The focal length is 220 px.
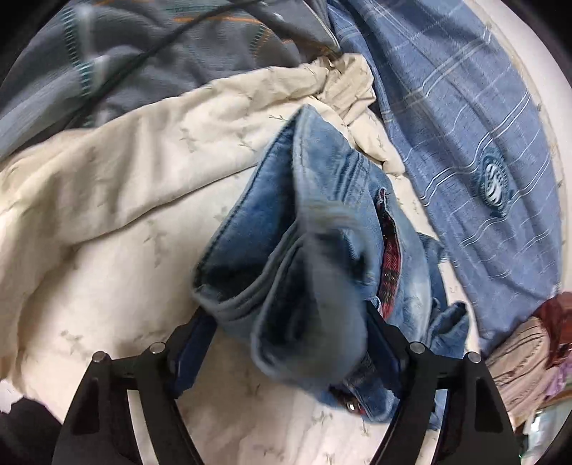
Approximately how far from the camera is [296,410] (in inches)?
4.26

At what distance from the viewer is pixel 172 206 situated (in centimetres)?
10.8

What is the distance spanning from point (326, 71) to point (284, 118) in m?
0.123

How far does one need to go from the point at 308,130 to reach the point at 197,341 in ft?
0.407

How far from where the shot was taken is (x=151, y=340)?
0.275ft

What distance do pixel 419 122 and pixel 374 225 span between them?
27.1 centimetres

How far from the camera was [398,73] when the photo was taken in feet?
0.711

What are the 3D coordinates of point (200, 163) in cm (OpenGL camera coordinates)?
(-5.0, 4.9, -11.7)

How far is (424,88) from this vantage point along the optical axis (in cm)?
22.1

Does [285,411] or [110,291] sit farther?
[285,411]

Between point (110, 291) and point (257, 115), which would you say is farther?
point (257, 115)

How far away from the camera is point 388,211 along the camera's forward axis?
0.483 ft

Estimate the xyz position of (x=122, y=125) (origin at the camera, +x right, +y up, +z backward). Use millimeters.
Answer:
(-69, 51, -63)

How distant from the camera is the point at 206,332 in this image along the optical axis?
0.086 meters

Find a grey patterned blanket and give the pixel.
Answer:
(161, 54)

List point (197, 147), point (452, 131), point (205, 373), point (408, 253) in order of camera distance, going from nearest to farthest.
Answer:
point (205, 373), point (197, 147), point (408, 253), point (452, 131)

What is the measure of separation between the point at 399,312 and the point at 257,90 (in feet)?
0.695

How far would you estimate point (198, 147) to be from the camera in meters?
0.117
